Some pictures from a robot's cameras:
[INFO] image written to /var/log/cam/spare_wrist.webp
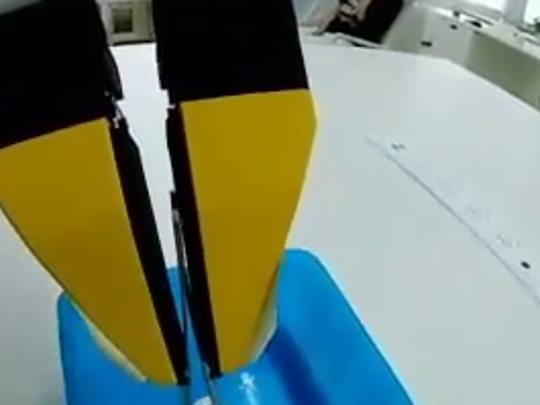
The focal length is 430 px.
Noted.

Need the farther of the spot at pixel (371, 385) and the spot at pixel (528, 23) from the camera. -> the spot at pixel (528, 23)
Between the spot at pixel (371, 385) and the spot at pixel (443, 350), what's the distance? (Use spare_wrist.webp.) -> roughly 0.099 m
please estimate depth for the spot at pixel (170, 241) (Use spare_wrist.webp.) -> roughly 0.284 m
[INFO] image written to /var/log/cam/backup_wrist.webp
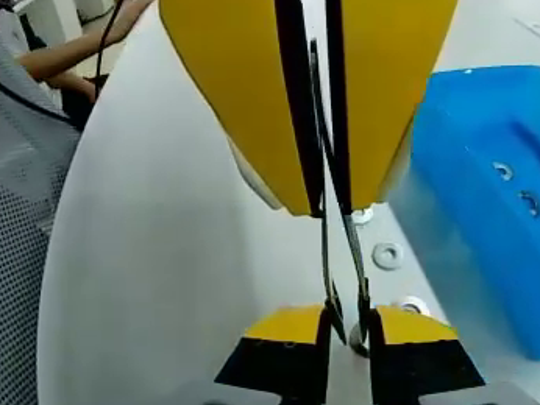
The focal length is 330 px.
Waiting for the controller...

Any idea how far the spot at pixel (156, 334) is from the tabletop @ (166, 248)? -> roughly 0.050 m
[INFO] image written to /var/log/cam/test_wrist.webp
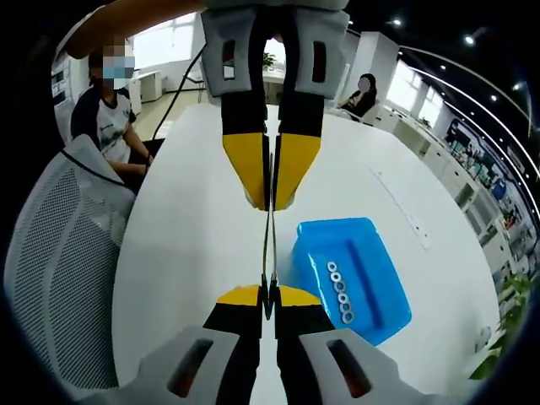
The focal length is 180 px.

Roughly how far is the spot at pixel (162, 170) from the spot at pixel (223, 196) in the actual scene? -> roughly 0.153 m
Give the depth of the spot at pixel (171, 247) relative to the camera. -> roughly 0.210 m
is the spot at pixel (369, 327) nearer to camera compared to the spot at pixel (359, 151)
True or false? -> true
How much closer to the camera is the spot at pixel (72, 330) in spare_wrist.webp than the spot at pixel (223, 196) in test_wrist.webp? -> 0.136 m
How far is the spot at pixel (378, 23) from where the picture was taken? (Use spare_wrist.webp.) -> roughly 2.100 m
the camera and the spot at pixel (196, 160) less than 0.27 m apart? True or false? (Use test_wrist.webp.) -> false
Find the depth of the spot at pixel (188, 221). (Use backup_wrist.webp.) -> roughly 0.190 m
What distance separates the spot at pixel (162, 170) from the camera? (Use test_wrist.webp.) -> roughly 0.310 m
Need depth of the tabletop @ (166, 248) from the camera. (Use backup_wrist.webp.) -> roughly 0.180 m
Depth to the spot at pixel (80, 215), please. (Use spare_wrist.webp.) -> roughly 0.060 m
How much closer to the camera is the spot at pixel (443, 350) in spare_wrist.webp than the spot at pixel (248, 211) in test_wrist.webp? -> 0.044 m
